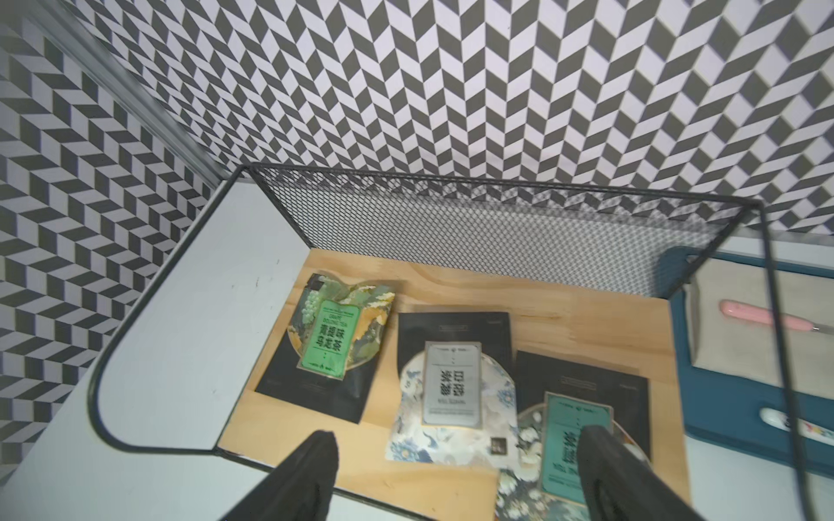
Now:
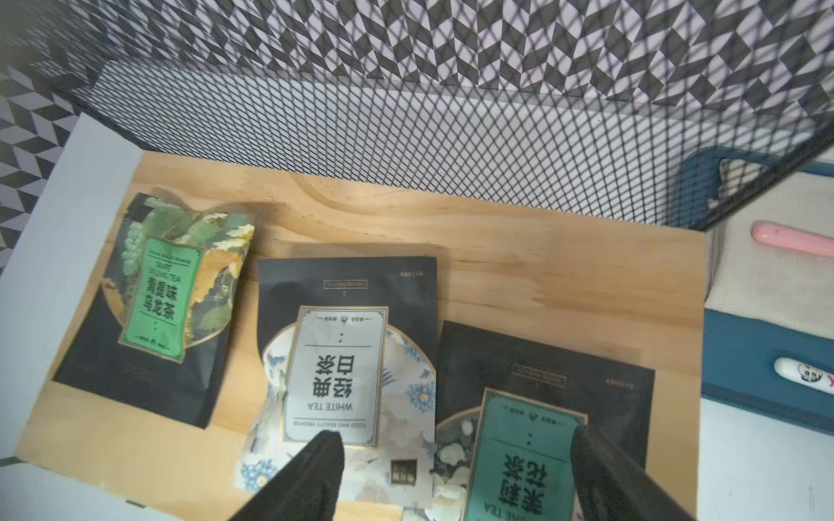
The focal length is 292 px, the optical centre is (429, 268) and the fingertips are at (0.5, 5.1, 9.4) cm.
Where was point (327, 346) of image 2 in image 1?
[445, 365]
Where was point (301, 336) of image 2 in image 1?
[429, 359]
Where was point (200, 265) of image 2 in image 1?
[359, 316]
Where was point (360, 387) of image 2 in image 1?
[468, 390]
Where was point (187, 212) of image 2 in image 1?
[343, 285]
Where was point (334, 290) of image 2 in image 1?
[446, 332]
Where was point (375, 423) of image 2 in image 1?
[479, 413]
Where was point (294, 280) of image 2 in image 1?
[421, 325]
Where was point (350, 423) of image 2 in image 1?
[464, 412]
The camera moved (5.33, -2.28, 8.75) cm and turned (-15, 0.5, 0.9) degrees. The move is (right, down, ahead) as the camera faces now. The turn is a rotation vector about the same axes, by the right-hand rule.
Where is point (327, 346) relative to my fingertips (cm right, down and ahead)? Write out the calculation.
Same point in image 1: (445, 365)
Lens distortion: small
Without the rotation = (445, 365) rotated by (15, -0.5, -0.9) degrees = (443, 285)
Parallax in x = 443 - 327 = 116 px
Pixels from centre = 443 - 429 = 14 px
Depth = (focal length * move right - pixels from centre * move ahead) / parallax = (292 * 5.33 - 14 * 8.75) / 116 = (1556.36 - 122.5) / 116 = 1433.86 / 116 = 12.4 cm
Right of the camera ≈ -4.3 cm
Down from the camera ≈ 3.1 cm
From the fingertips = (right, down, depth) - fingertips = (-4.3, 3.1, 12.4) - (0.5, 5.1, 9.4) = (-4.8, -2.0, 3.0) cm
Would the fingertips close on that exact spot? no
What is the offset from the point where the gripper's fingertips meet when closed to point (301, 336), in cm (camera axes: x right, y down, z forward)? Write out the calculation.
Same point in image 1: (429, 359)
Lens distortion: small
Without the rotation = (429, 359) rotated by (15, -0.5, -0.9) degrees = (427, 280)
Parallax in x = 427 - 301 = 126 px
Pixels from centre = 427 - 429 = -2 px
Depth = (focal length * move right - pixels from centre * move ahead) / parallax = (292 * 5.33 - (-2) * 8.75) / 126 = (1556.36 - (-17.5)) / 126 = 1573.86 / 126 = 12.5 cm
Right of the camera ≈ -5.5 cm
Down from the camera ≈ 2.7 cm
From the fingertips = (right, down, depth) - fingertips = (-5.5, 2.7, 12.5) - (0.5, 5.1, 9.4) = (-6.0, -2.4, 3.1) cm
Would the fingertips close on that exact spot? no
